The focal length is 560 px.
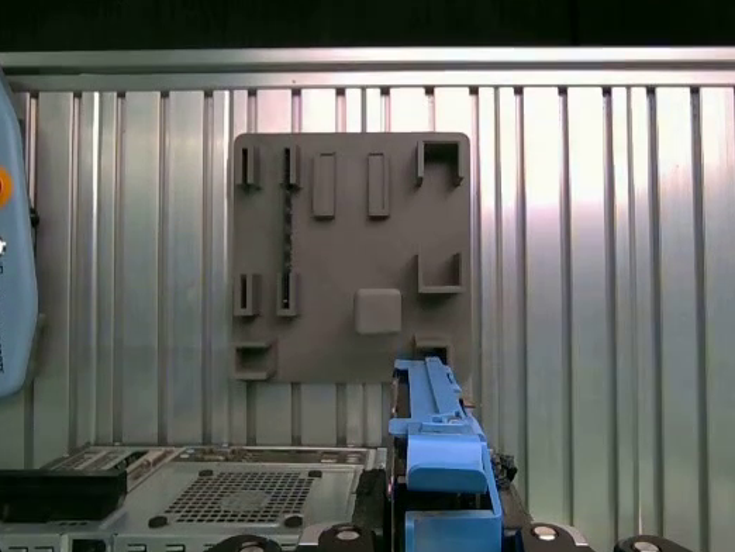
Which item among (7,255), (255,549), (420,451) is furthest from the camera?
(7,255)

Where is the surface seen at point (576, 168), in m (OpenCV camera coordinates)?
(0.186, -0.096, 0.484)

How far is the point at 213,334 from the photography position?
498 millimetres

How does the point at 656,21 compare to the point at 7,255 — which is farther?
the point at 656,21

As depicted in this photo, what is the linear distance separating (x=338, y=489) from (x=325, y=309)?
15.4 centimetres

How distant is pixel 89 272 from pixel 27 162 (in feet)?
0.37

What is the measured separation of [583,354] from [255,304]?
0.942 ft

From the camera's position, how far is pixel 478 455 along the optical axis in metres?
0.12

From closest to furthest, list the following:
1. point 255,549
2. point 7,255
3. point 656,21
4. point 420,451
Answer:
1. point 255,549
2. point 420,451
3. point 7,255
4. point 656,21

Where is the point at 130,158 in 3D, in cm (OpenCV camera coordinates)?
(-21.1, -10.5, 50.5)

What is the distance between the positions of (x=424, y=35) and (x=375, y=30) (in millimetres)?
117

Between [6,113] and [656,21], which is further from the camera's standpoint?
[656,21]

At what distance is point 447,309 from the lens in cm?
48.0

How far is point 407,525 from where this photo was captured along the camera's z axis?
11.9cm

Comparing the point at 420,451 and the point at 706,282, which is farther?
the point at 706,282

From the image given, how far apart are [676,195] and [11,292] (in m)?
0.57

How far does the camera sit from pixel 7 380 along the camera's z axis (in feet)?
1.53

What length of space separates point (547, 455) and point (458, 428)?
38.6 cm

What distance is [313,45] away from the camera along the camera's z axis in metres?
1.30

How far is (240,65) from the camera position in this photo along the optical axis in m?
0.50

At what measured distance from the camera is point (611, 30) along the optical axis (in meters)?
1.27

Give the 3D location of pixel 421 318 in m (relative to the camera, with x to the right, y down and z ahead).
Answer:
(0.047, 0.037, 0.482)

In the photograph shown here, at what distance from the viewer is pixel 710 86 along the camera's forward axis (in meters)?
0.48
